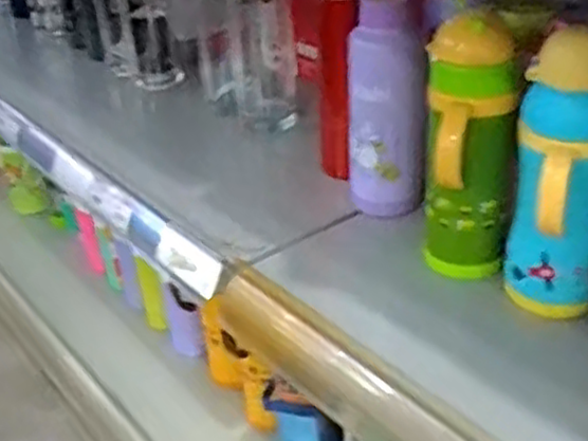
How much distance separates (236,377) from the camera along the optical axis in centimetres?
97.1

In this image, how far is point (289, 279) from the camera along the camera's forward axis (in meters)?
0.701

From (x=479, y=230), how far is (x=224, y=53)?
0.507m

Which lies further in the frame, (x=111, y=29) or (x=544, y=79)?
(x=111, y=29)

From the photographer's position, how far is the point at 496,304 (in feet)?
2.418

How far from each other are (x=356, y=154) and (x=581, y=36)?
0.258 m

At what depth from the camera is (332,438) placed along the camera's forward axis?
2.583 feet

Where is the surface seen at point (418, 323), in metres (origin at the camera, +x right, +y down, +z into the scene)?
(0.117, 0.097, 0.742)

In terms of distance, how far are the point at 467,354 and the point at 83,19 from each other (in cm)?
85.4

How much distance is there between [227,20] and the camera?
92.9cm

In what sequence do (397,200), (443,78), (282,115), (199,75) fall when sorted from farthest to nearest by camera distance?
(199,75) > (282,115) > (397,200) > (443,78)

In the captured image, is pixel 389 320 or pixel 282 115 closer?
pixel 389 320

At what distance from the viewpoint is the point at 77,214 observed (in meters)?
1.211

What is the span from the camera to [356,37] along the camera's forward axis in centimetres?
66.3

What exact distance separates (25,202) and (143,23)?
47.9 centimetres

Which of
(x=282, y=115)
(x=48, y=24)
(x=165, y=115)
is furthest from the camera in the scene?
(x=48, y=24)

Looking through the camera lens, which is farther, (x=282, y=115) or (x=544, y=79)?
(x=282, y=115)

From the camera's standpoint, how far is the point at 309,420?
0.779 meters

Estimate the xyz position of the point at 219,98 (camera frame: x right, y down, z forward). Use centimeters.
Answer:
(-9.1, -14.8, 95.6)

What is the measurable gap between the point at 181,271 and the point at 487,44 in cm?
33.3

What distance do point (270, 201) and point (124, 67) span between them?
0.359 m

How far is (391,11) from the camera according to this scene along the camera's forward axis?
0.643 metres

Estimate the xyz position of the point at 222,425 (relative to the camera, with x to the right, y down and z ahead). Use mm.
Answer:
(-85, 243, 933)
